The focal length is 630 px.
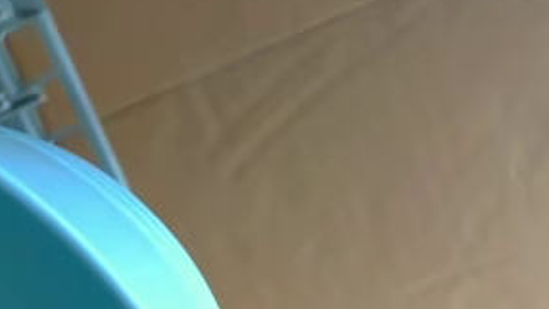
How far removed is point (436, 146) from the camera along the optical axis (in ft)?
1.991

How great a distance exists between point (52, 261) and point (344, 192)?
524 mm

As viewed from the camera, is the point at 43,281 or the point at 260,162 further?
the point at 260,162

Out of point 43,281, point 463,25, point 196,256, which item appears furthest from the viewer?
point 196,256

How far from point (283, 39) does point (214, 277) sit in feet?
0.807

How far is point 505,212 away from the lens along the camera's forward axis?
0.618m

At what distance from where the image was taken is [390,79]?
0.595m

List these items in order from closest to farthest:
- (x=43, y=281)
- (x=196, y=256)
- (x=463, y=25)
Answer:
(x=43, y=281)
(x=463, y=25)
(x=196, y=256)

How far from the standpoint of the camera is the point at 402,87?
0.596m

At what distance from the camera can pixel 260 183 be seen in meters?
0.616

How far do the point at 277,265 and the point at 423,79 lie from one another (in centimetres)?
23.0

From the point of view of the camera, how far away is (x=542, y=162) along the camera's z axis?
60.8cm

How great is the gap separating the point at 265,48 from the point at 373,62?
101mm

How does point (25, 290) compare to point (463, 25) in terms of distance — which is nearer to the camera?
point (25, 290)

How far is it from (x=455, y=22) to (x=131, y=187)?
1.129ft

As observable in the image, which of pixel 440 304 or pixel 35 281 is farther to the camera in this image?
pixel 440 304

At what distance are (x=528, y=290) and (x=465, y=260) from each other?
0.073 metres

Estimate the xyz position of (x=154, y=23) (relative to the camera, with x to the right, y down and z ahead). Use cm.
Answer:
(-11.3, -12.2, 58.9)

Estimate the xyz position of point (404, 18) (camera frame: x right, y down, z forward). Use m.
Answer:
(0.117, -0.123, 0.583)

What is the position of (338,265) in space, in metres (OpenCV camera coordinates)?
(0.064, 0.113, 0.631)

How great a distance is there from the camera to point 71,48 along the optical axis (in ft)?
1.943

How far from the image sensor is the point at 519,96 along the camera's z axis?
1.951ft

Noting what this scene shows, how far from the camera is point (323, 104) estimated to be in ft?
1.973
